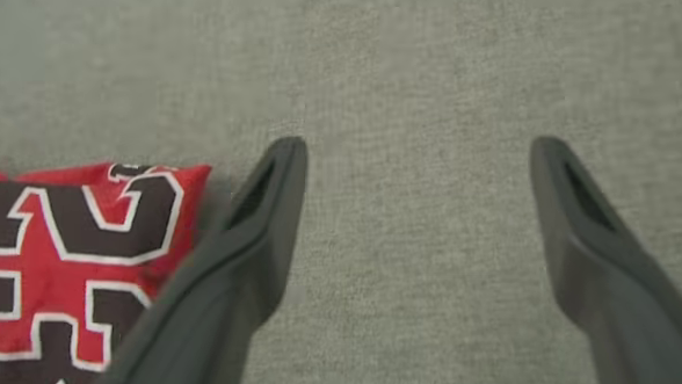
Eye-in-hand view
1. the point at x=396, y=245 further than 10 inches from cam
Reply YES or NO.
NO
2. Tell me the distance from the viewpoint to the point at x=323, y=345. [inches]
8.2 inches
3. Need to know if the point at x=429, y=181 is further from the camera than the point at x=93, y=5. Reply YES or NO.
NO
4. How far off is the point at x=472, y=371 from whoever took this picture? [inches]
7.2 inches
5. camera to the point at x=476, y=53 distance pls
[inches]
8.7 inches
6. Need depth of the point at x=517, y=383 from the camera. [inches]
6.9 inches
